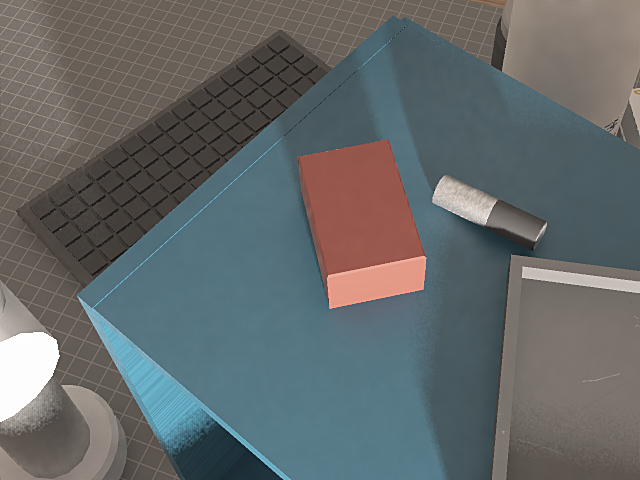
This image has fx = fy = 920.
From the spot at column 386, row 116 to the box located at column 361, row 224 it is 87 mm.
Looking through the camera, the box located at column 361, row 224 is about 382 mm away.
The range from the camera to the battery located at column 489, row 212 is 399 mm.
